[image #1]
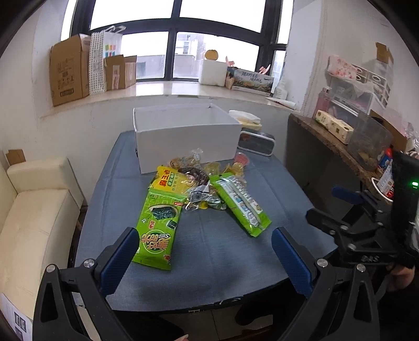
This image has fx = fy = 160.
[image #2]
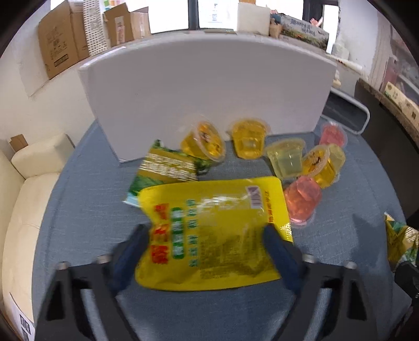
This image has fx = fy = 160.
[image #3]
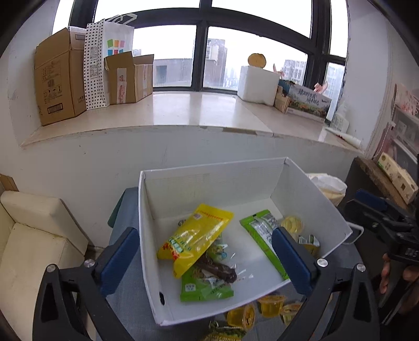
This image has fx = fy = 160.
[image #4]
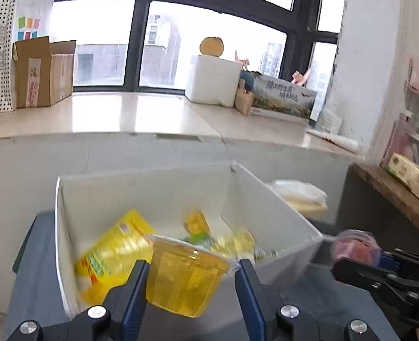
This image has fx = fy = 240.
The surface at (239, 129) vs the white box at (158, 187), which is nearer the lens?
The white box at (158, 187).
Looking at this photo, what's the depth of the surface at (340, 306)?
30.4 centimeters.
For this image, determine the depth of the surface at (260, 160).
56.9 centimeters.
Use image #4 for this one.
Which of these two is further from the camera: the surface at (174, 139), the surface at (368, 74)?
The surface at (368, 74).
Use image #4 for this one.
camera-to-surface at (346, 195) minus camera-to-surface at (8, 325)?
59.1 centimeters.
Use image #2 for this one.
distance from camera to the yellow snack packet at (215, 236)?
10.9 centimeters.
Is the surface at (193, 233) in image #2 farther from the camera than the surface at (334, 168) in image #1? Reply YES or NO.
NO.
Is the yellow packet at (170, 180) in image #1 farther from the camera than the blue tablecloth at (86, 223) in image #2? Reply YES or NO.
YES.
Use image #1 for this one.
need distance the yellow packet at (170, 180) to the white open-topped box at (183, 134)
11.7 centimeters.
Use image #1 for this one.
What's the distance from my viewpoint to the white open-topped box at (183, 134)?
37.2 centimeters.
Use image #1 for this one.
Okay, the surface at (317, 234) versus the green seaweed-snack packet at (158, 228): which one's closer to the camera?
The green seaweed-snack packet at (158, 228).
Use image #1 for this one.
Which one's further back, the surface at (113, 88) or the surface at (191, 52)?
The surface at (191, 52).
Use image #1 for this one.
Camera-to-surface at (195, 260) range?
25.0 centimeters.
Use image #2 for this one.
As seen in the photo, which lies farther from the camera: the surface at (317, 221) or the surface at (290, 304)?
The surface at (317, 221).
